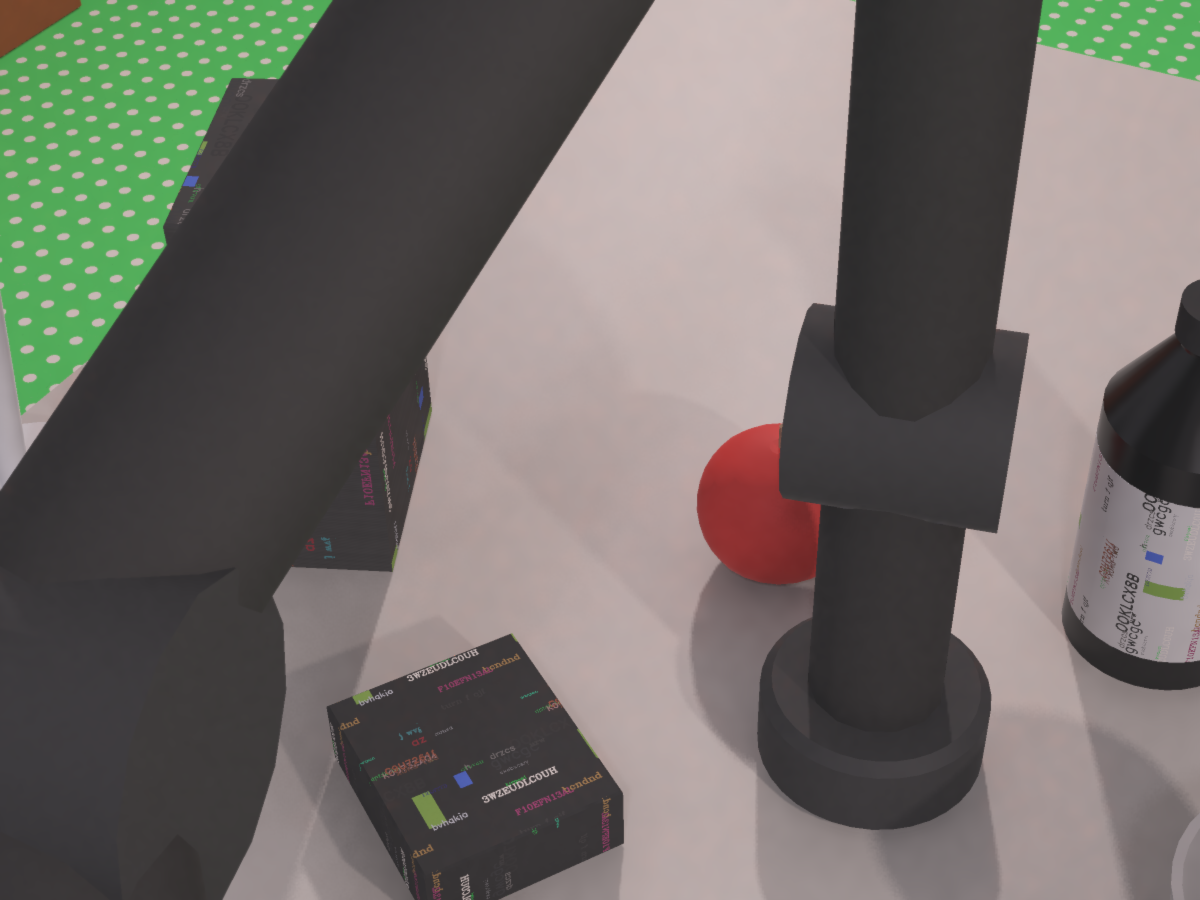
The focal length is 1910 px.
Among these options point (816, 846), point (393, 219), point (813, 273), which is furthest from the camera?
point (813, 273)

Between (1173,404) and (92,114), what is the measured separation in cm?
218.0

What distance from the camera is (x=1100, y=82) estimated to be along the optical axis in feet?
3.377

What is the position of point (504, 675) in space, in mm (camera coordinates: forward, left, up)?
(674, 34, -80)

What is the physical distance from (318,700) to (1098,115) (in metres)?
0.544

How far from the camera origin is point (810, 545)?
2.334ft

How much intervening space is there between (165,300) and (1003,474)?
1.013 ft

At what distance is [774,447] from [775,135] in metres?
0.323

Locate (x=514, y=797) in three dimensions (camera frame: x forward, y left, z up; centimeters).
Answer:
(63.2, 2.8, -11.5)

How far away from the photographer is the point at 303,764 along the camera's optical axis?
0.682m

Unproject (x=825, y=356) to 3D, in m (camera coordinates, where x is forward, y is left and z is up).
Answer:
(0.560, -0.066, 0.027)

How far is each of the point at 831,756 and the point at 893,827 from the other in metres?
0.037

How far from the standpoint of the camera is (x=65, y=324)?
2.222 metres

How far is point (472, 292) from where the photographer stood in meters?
0.896

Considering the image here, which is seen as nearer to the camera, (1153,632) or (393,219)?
(393,219)

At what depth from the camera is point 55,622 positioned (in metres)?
0.285

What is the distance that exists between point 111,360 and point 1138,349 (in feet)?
2.084

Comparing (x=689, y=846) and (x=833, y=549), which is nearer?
(x=833, y=549)

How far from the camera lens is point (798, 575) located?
0.722 meters

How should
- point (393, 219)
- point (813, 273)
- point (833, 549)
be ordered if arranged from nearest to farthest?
1. point (393, 219)
2. point (833, 549)
3. point (813, 273)

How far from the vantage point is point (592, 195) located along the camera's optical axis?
956 millimetres

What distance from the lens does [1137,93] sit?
40.15 inches

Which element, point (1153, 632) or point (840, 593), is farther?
point (1153, 632)
